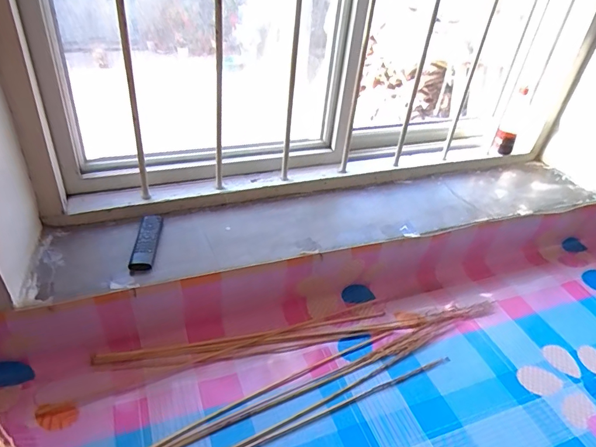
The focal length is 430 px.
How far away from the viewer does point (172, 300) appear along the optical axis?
0.83 meters

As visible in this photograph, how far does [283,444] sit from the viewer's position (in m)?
0.73

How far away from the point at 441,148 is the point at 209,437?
2.953ft

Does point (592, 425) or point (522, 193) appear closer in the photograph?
point (592, 425)

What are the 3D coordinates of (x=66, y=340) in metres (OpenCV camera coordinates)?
(-0.449, 0.228, 0.838)

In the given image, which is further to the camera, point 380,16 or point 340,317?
point 380,16

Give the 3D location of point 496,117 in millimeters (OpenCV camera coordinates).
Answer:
(566, -303, 1230)

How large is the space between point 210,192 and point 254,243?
17.5 centimetres

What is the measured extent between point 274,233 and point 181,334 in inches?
11.38

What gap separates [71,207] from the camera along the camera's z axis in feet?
3.04

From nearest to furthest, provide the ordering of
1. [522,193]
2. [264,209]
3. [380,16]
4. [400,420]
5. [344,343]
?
[400,420] < [344,343] < [264,209] < [522,193] < [380,16]

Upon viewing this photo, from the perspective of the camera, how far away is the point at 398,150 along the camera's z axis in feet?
3.71

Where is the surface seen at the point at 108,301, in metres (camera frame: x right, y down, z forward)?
(-0.342, 0.140, 0.780)

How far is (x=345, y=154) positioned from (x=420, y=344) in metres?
0.48

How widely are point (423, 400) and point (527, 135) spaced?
839 millimetres

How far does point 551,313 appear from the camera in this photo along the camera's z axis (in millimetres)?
1004

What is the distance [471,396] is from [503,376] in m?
0.09

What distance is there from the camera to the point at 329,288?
968 millimetres

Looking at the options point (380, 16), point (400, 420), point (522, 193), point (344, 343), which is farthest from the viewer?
point (380, 16)

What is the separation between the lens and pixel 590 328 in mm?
971

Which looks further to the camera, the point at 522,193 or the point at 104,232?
the point at 522,193

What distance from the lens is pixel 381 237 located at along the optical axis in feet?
3.15

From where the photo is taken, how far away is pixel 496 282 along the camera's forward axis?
1.09m
